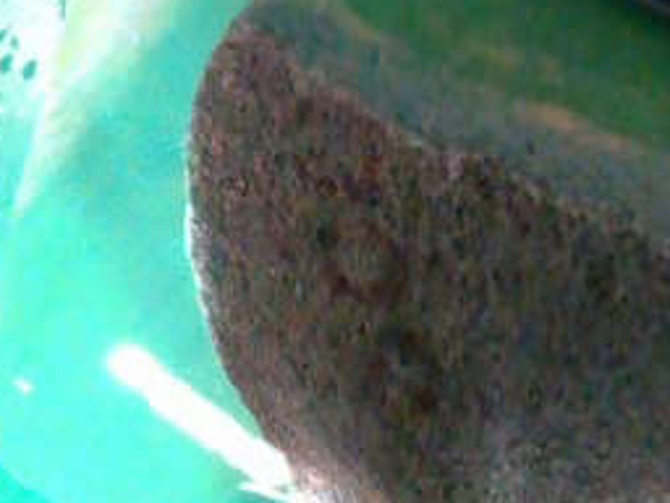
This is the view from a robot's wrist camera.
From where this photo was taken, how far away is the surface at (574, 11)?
Roughly 7 cm.
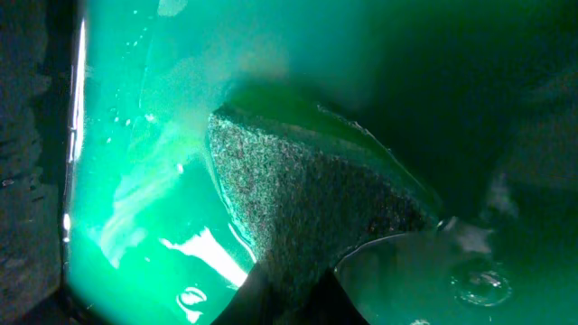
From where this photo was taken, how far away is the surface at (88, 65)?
Roughly 9 cm.
